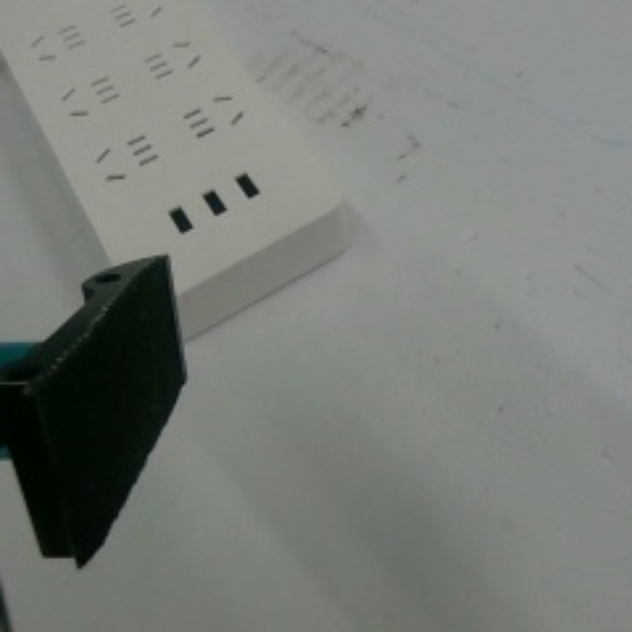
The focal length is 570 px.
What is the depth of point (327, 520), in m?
0.188
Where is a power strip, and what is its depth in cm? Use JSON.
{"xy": [204, 188], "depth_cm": 21.7}
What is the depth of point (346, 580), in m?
0.180
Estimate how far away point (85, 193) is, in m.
0.218
